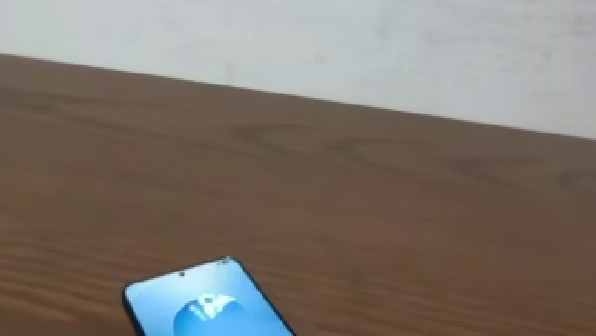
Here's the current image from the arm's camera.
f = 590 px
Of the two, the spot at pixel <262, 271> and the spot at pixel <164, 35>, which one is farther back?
Comparing the spot at pixel <262, 271> with the spot at pixel <164, 35>, the object at greater depth is the spot at pixel <164, 35>.
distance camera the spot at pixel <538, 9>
The range from the camera to the spot at pixel <538, 9> is 57.0 cm.
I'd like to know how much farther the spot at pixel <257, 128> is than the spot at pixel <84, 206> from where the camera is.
From the camera, the spot at pixel <257, 128> is more distant than the spot at pixel <84, 206> by 14.4 cm.
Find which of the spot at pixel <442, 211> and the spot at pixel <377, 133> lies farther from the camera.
Checking the spot at pixel <442, 211> against the spot at pixel <377, 133>, the farther from the camera turns out to be the spot at pixel <377, 133>.
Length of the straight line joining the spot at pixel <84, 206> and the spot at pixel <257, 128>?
The straight-line distance between the spot at pixel <84, 206> and the spot at pixel <257, 128> is 19.1 cm.
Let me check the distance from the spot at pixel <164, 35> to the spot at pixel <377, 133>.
The straight-line distance between the spot at pixel <164, 35> and the spot at pixel <377, 133> is 23.2 cm.
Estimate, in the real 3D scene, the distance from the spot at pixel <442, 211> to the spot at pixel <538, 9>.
Measured point to point, the spot at pixel <442, 211> and the spot at pixel <538, 9> are 23.9 cm apart.
